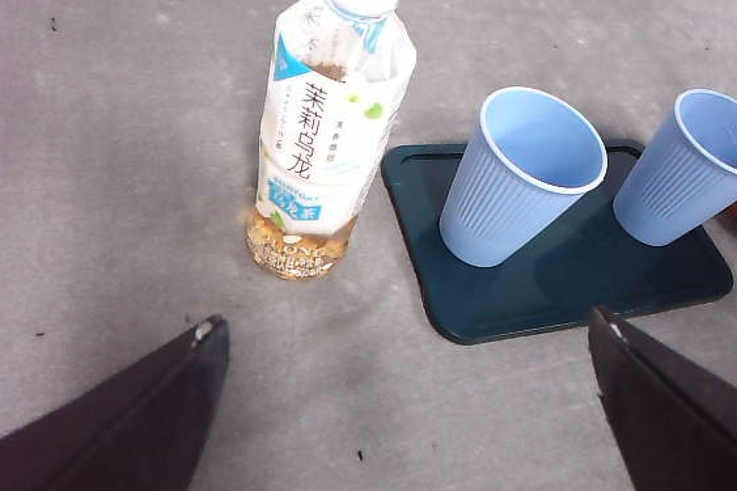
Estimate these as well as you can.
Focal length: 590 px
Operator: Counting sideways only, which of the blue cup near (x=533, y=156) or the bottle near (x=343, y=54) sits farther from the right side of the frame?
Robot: The bottle.
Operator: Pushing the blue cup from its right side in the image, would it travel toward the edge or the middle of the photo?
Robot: The middle.
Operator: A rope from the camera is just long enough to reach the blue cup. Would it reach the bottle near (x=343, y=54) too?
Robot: Yes.
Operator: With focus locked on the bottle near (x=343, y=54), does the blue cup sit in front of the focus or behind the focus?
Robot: Behind the focus.
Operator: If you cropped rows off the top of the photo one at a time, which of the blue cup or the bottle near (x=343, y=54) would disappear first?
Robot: The bottle.
